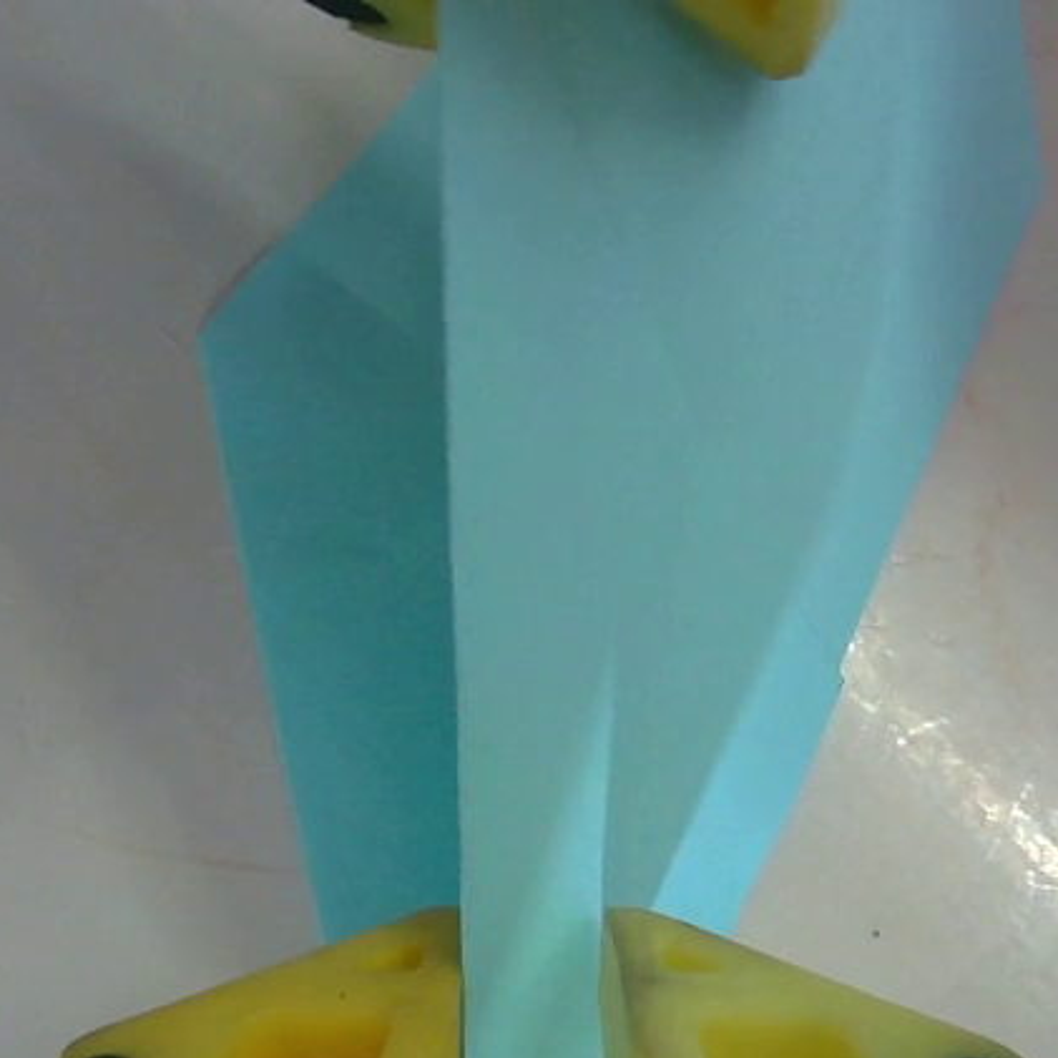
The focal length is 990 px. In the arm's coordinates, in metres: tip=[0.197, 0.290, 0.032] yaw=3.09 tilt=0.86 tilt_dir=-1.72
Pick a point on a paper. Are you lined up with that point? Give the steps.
Paper: pixel (684, 320)
Where the gripper would land if it went straight down: (523, 965)
Error right in the picture ~ 0.022 m
Error up in the picture ~ 0.090 m
Picture right, in the arm's axes = (cos(yaw), sin(yaw)) = (cos(3.09), sin(3.09)) = (-0.999, 0.052)
Picture up, in the arm's axes = (-sin(yaw), cos(yaw)) = (-0.052, -0.999)
Move = error right * picture right + error up * picture up = 0.022 * (-0.999, 0.052) + 0.090 * (-0.052, -0.999) = (-0.027, -0.089) m
New position = tip + move = (0.197, 0.290) + (-0.027, -0.089) = (0.170, 0.201) m
Length of the move = sqrt((-0.027)**2 + (-0.089)**2) = 0.093 m
Lined up (within 0.02 m)? 0.093 >= 0.02, so no
